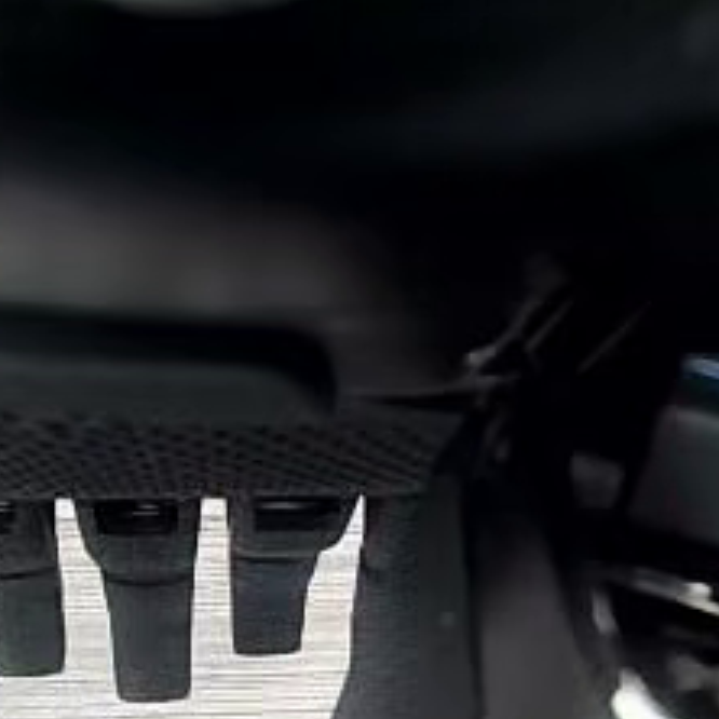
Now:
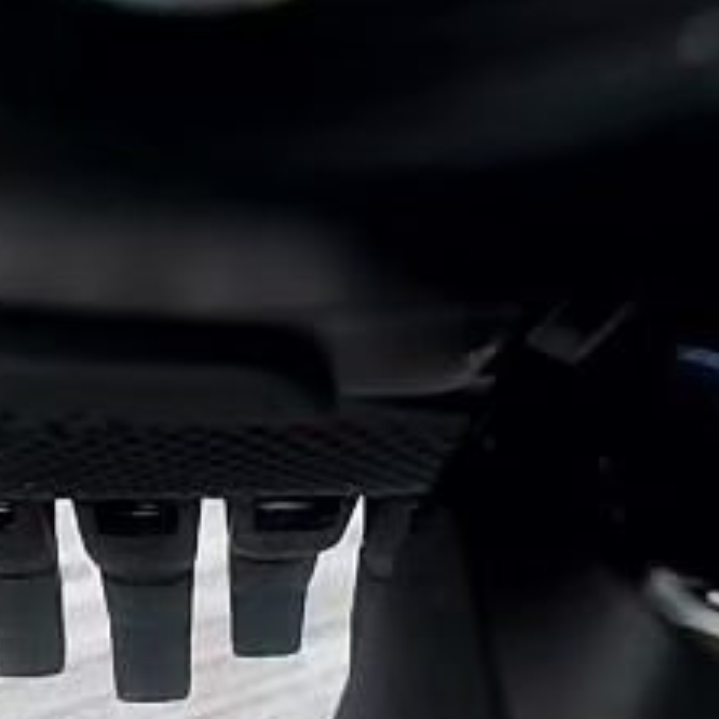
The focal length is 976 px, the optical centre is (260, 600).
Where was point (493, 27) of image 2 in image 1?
on the gripper
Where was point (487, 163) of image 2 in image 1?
on the gripper
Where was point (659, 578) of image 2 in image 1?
on the gripper
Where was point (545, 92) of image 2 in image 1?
on the gripper
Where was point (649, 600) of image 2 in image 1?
on the gripper
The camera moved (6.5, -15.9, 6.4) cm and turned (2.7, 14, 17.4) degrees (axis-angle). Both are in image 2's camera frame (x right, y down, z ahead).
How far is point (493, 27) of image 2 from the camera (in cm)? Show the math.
Match in image 1: it moves with the camera, so can't triangulate
Depth ≈ 4.6 cm
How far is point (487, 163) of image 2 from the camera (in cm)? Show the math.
Match in image 1: it moves with the camera, so can't triangulate
Depth ≈ 5.2 cm
